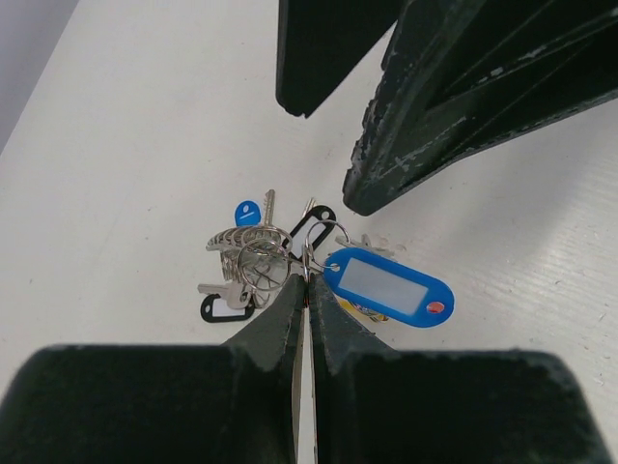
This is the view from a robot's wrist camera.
Q1. What distance separates point <298, 104> from the camera?
A1. 125 millimeters.

Q2. What distance separates point <497, 141> from the camera?
A2. 95 millimeters.

Q3. What distance separates point <423, 225> from the camera?
A3. 239 millimeters.

Q4. What distance separates point <164, 178> from the camera?
A4. 344 millimeters.

Q5. What distance separates point <377, 39> from the camera?
A5. 119 millimeters.

Q6. What distance separates point <227, 188> from the camera?
A6. 311 millimeters.

